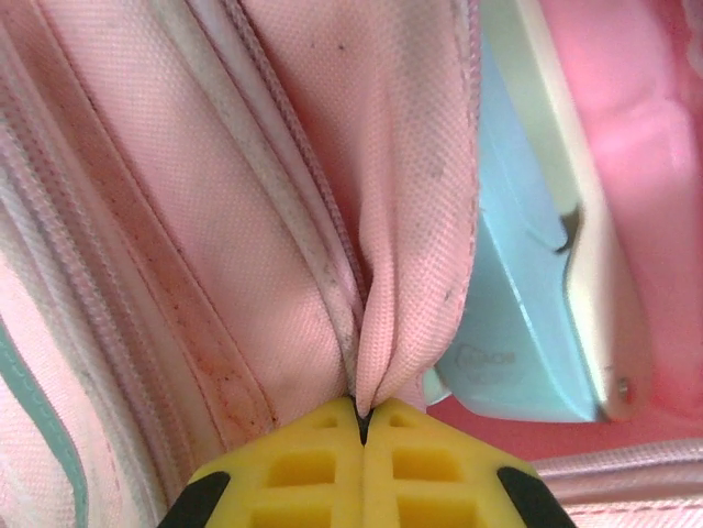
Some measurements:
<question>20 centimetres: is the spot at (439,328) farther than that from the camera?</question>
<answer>No.</answer>
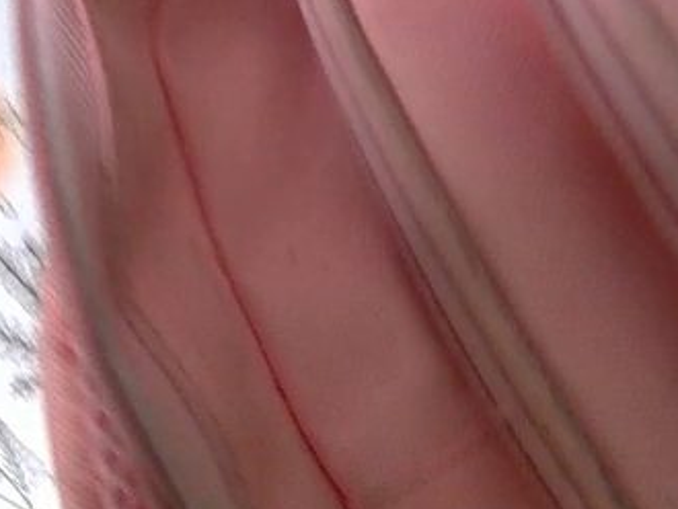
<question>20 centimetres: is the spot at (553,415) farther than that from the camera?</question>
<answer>No.</answer>
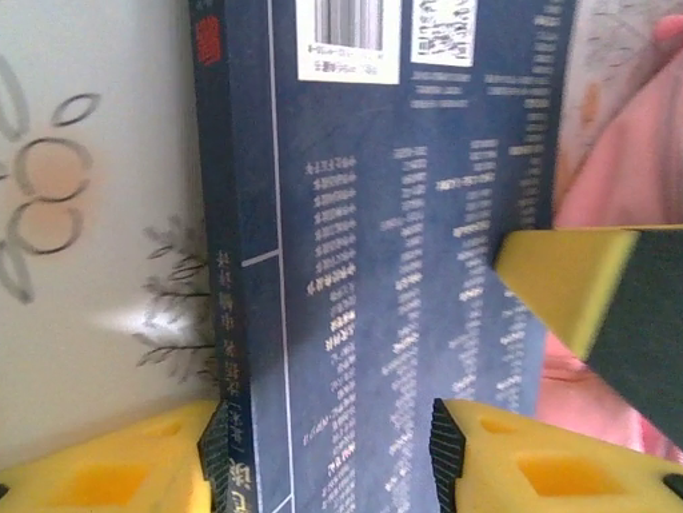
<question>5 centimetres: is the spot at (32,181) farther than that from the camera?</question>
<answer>Yes.</answer>
